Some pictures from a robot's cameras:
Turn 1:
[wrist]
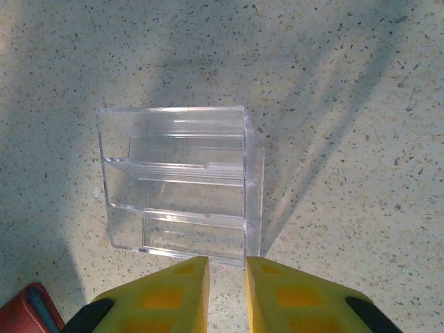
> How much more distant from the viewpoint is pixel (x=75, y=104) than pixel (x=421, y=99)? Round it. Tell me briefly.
Pixel (x=75, y=104) sits 8 cm further back.
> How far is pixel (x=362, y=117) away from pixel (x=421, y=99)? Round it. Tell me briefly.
About 4 cm, straight-line.
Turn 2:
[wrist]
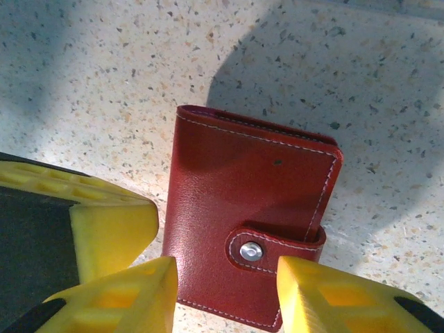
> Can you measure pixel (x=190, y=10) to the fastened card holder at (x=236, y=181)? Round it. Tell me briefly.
Roughly 8 cm.
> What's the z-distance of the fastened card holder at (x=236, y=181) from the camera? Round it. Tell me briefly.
I'd estimate 11 cm.
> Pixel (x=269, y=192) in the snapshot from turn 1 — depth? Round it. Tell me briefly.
About 21 cm.
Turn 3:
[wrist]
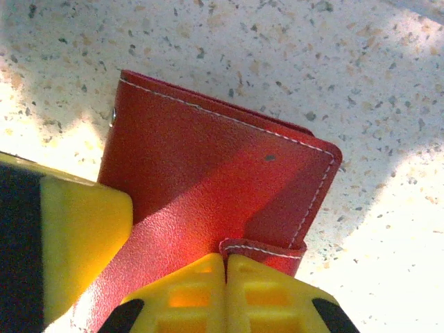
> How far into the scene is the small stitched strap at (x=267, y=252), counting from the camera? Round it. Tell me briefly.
9 cm, roughly.
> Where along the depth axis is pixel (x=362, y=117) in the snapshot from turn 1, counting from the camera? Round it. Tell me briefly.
Depth: 19 cm.
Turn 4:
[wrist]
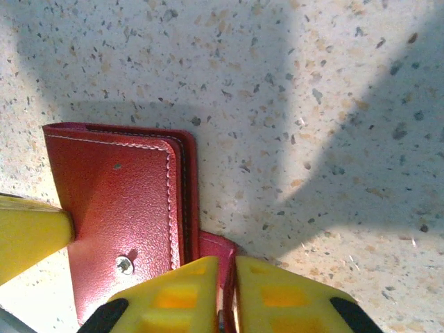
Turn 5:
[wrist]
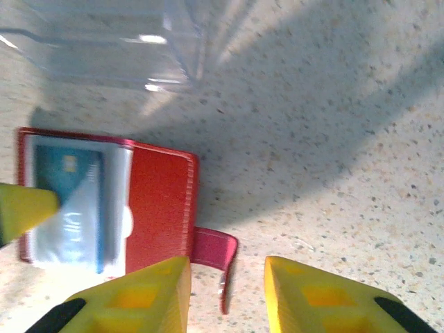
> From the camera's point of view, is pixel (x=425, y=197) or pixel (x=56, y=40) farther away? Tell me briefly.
Pixel (x=56, y=40) is the more distant one.
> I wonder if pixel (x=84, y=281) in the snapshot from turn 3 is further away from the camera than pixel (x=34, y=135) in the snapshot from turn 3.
Nope.
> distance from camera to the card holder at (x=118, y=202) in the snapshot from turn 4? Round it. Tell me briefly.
About 11 cm from the camera.
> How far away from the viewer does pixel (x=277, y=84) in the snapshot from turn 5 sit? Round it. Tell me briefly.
The camera is 16 cm from pixel (x=277, y=84) in the snapshot from turn 5.
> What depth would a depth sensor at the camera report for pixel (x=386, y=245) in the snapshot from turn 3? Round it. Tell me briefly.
Close to 12 cm.
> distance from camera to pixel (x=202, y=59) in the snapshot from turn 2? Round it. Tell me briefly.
13 cm from the camera.
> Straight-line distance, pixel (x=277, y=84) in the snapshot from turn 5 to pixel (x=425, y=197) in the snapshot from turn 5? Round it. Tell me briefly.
About 10 cm apart.
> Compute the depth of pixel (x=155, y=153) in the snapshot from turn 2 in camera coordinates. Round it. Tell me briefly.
The depth is 15 cm.
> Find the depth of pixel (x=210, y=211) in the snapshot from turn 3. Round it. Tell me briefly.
The camera is 9 cm from pixel (x=210, y=211) in the snapshot from turn 3.
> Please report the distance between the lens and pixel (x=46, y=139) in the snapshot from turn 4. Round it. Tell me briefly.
It's 12 cm away.
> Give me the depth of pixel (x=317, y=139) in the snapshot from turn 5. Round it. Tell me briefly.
Approximately 16 cm.
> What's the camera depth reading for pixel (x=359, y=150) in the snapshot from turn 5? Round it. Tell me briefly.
15 cm, roughly.
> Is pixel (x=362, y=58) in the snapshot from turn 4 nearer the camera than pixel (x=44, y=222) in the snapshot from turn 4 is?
Yep.
